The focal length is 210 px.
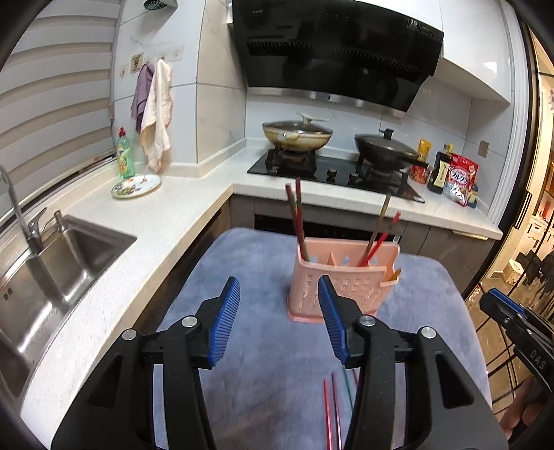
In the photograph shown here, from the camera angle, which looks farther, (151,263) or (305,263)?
(151,263)

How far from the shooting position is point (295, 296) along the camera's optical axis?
34.0cm

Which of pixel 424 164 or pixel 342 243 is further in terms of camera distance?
pixel 424 164

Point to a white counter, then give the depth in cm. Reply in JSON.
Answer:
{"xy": [156, 221], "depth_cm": 49.4}

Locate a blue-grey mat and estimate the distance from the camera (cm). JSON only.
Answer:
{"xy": [249, 270], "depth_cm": 46.6}

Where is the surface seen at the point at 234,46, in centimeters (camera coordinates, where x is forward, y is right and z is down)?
(73.1, -20.5, -84.6)

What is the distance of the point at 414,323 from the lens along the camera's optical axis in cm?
35.4

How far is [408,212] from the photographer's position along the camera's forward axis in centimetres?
68.1

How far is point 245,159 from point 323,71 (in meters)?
0.602

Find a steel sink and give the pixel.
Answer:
[52,270]

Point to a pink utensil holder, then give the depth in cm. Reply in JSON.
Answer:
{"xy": [341, 277], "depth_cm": 29.9}

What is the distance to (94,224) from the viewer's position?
45.5 centimetres

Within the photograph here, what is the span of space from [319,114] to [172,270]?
1.088 metres

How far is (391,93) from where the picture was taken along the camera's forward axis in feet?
2.743

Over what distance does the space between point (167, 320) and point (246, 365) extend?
0.168 m

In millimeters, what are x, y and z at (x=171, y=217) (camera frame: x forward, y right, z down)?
(517, -281, -18)

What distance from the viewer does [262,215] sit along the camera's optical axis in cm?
80.8

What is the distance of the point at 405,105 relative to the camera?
2.833 feet

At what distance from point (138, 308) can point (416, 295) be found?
603 mm

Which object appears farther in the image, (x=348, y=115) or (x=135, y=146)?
(x=348, y=115)

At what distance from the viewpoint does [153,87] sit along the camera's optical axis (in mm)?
549

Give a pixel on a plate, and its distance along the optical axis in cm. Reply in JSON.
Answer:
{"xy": [137, 185], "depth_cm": 66.3}
